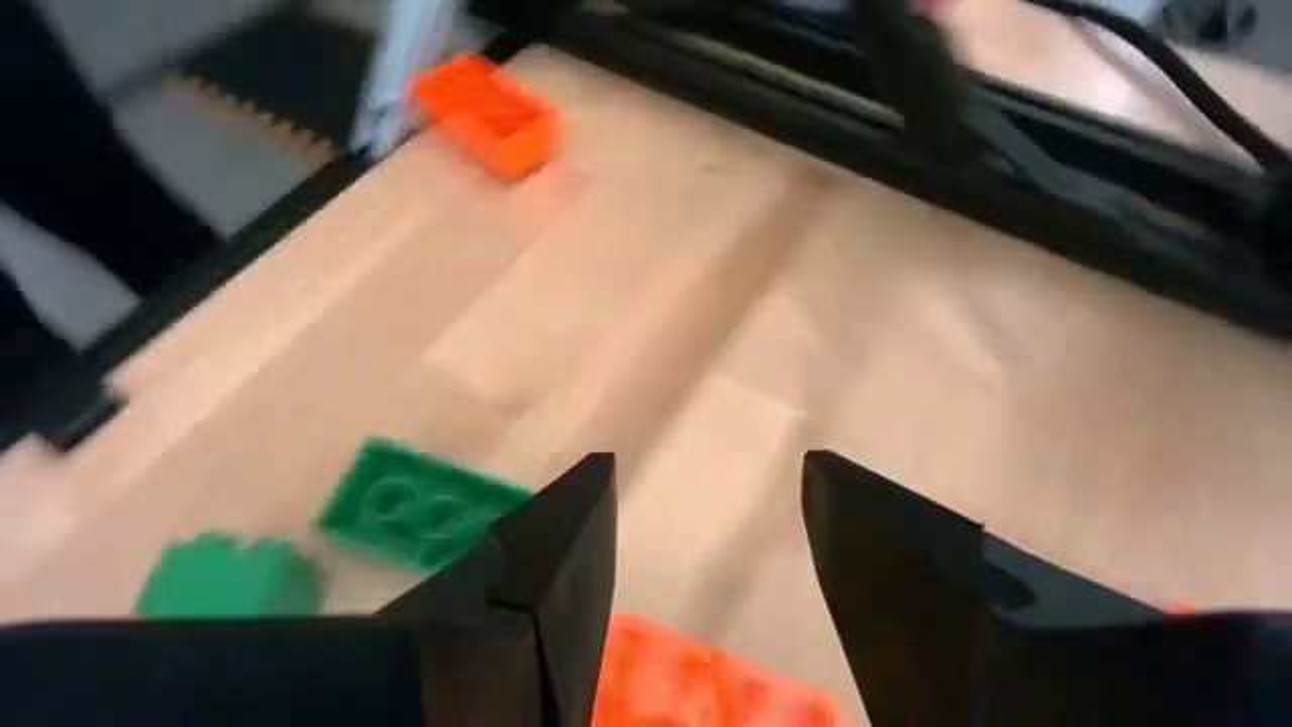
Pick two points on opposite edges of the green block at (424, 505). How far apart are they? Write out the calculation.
Physical span ≈ 3.2 cm
Endpoints: (403, 569), (439, 462)
Span in pixels = √((439 − 403)² + (569 − 462)²) = 113 px
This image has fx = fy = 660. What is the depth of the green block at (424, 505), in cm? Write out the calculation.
Depth = focal length × physical span / span in pixels = 660 × 3.2 / 113 = 18.7 cm
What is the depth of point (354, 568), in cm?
20.0
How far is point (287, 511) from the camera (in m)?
0.209
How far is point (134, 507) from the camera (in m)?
0.208
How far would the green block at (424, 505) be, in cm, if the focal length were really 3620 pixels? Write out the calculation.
Depth = focal length × physical span / span in pixels = 3620 × 3.2 / 113 = 102.5 cm
